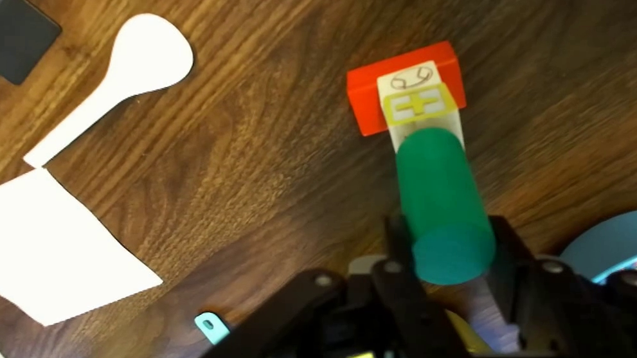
The green cylinder at pixel (439, 186) and the spot at pixel (522, 15): distance? Roughly 5.7 in.
Depth reading at the green cylinder at pixel (439, 186)? I'd estimate 6.4 in.
Now find how far the spot at pixel (444, 6) is from the spot at pixel (374, 104). I get 2.5 in.
